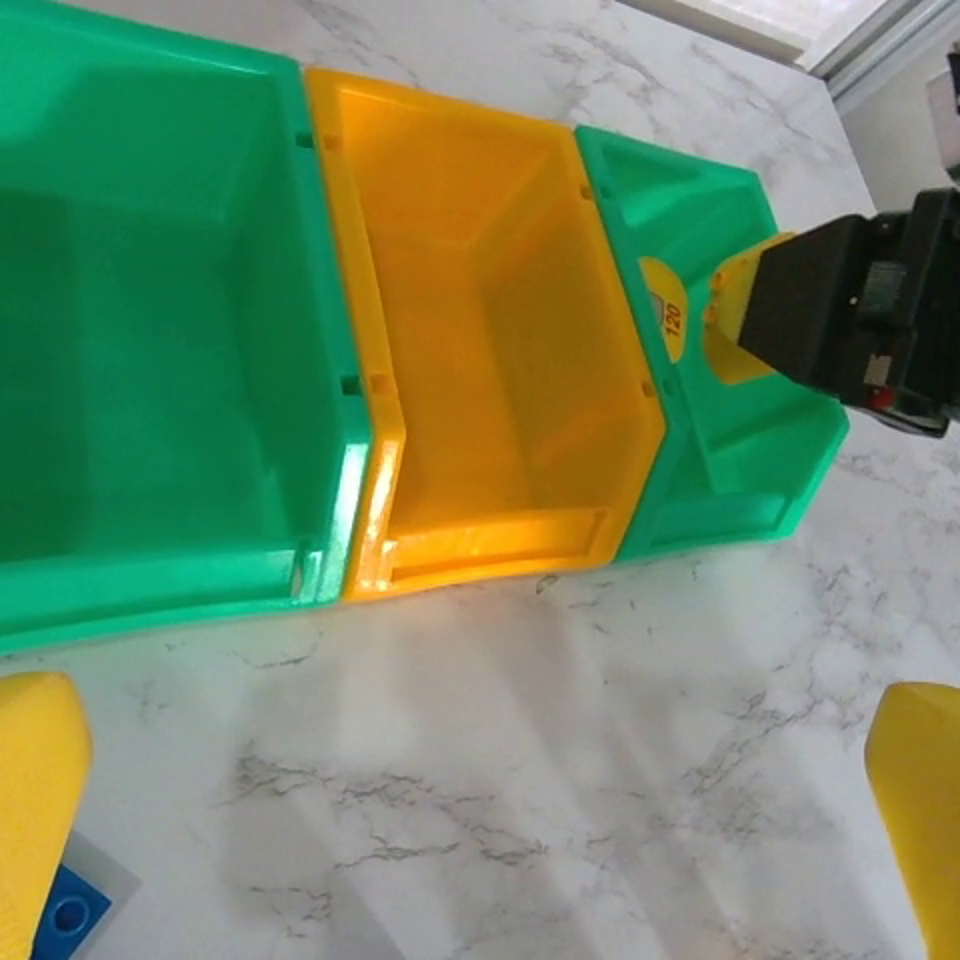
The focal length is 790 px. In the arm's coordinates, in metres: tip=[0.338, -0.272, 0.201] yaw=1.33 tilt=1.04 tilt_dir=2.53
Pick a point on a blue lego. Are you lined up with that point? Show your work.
Blue lego: at (69, 917)
Spot straight below the gripper: (168, 779)
Offset right in the image ≈ -0.023 m
Offset up in the image ≈ -0.036 m
Image right, in the arm's axes = (cos(yaw), sin(yaw)) = (cos(1.33), sin(1.33)) = (0.238, 0.971)
Image up, in the arm's axes = (-sin(yaw), cos(yaw)) = (-0.971, 0.238)
Move = offset right × image right + offset up × image up = -0.023 × (0.238, 0.971) + (-0.036) × (-0.971, 0.238) = (0.029, -0.031) m
Target = tip + move = (0.338, -0.272) + (0.029, -0.031) = (0.367, -0.303) m
Length of the move = √(0.029² + (-0.031)²) = 0.042 m
Lined up (within 0.02 m)? 0.042 ≥ 0.02, so no
